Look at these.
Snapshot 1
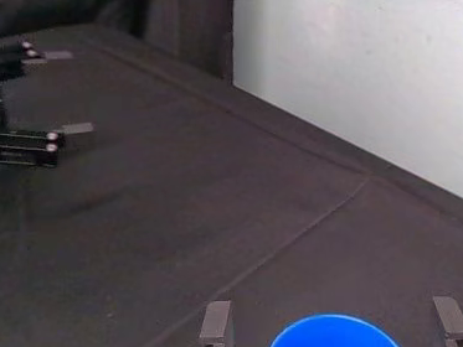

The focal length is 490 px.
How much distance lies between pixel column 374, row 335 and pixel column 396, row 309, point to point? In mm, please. 117 mm
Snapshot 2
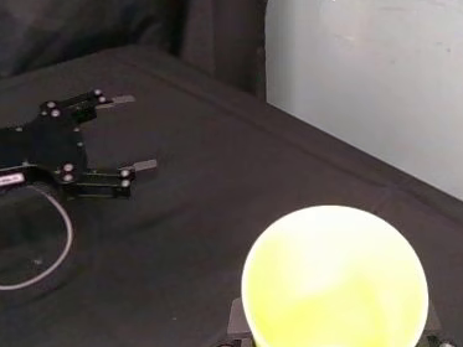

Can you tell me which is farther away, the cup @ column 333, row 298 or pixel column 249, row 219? pixel column 249, row 219
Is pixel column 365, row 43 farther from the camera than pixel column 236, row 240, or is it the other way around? pixel column 365, row 43
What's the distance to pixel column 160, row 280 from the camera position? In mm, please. 451 mm
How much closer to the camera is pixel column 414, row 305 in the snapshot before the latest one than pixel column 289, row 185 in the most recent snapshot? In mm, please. 203 mm
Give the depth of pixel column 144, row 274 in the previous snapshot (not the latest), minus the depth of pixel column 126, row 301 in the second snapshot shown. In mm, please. -58 mm
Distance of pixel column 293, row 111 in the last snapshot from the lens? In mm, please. 1092 mm
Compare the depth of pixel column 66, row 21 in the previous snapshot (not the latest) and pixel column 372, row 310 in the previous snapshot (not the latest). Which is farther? pixel column 66, row 21 in the previous snapshot (not the latest)
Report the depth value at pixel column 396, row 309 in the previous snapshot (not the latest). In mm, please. 341 mm
